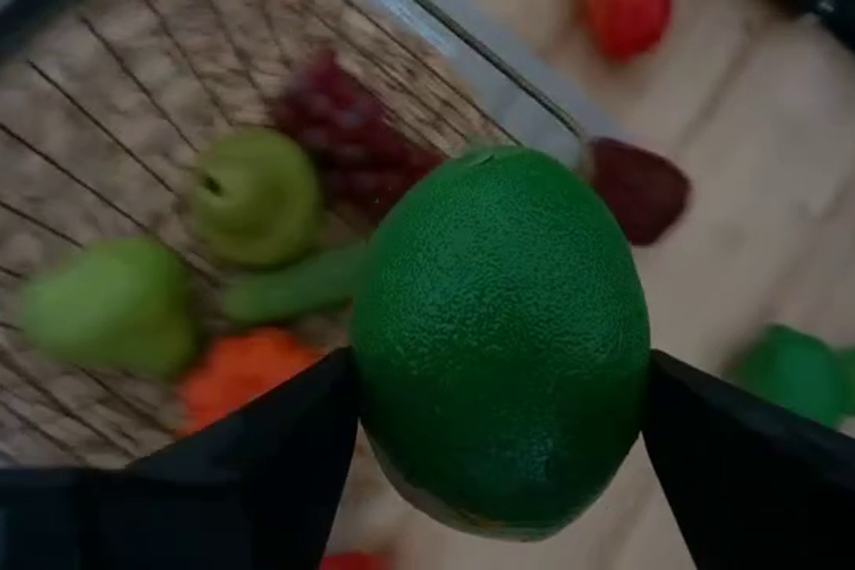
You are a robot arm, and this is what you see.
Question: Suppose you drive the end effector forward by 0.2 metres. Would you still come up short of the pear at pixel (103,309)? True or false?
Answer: False.

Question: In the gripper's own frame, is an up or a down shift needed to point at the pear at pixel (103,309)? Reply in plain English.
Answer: In the gripper's own frame, the vertical direction toward the pear at pixel (103,309) is down.

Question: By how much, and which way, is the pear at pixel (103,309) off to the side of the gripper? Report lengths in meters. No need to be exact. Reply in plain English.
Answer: The left/right gap between the gripper fingers and the pear at pixel (103,309) measures 0.18 metres left.

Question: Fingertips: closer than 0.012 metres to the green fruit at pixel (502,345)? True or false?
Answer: False.

